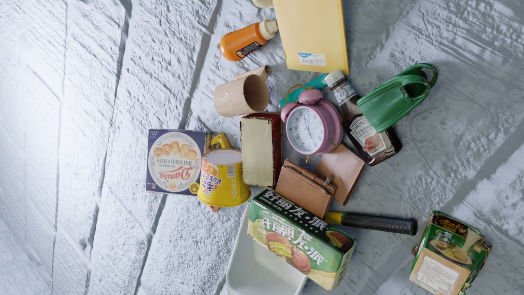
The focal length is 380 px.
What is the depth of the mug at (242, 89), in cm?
85.5
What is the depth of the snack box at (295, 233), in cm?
82.8
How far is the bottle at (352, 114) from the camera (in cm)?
72.4
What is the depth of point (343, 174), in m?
0.782
